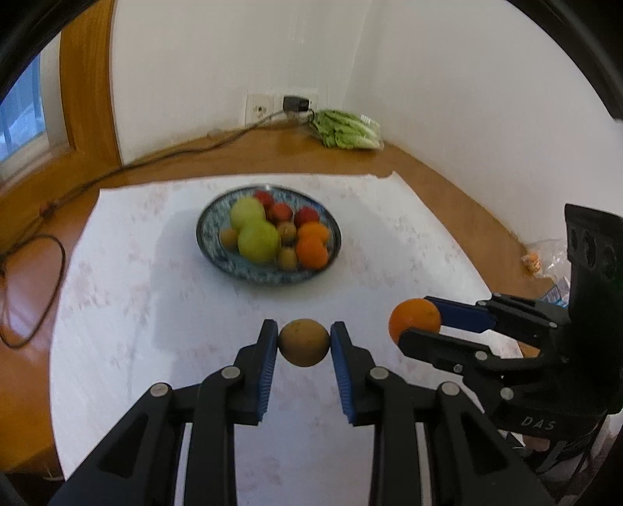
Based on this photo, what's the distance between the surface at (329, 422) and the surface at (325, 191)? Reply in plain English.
Roughly 338 mm in a straight line.
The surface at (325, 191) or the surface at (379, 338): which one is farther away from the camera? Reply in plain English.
I'd go with the surface at (325, 191).
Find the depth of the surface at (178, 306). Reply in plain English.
Depth: 211 mm.
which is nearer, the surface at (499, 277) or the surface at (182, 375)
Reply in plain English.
The surface at (182, 375), by the look of it.
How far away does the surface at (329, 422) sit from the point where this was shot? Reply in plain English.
The camera is 170 mm from the surface at (329, 422).
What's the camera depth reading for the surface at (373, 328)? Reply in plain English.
It's 237 mm away.
